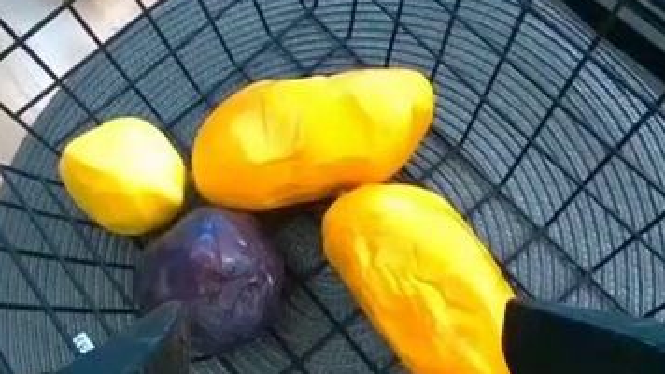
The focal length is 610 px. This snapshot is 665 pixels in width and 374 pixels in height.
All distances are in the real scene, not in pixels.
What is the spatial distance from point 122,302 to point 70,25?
7.13 inches

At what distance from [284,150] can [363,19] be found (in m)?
0.12

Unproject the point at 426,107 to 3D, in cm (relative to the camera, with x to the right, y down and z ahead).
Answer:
(4.1, -3.5, 27.6)

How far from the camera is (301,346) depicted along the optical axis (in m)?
0.28

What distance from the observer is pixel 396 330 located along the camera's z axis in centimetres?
23.5

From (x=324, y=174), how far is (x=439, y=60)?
9.4cm

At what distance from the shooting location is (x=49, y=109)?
344 mm

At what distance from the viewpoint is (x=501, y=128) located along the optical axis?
1.032 feet

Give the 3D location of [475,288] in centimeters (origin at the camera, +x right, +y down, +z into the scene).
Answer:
(5.4, 3.9, 23.3)

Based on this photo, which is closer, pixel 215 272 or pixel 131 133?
pixel 215 272

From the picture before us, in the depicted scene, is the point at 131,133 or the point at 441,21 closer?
the point at 131,133

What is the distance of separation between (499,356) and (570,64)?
0.547ft

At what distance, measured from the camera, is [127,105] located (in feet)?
1.11

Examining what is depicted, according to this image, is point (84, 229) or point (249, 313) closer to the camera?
point (249, 313)

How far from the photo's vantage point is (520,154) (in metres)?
0.29

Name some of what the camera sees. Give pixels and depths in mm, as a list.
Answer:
- purple plum [217,275]: 244 mm
- yellow lemon [124,172]: 276 mm

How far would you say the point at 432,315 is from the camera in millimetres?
231

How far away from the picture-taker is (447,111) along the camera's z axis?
32.0cm
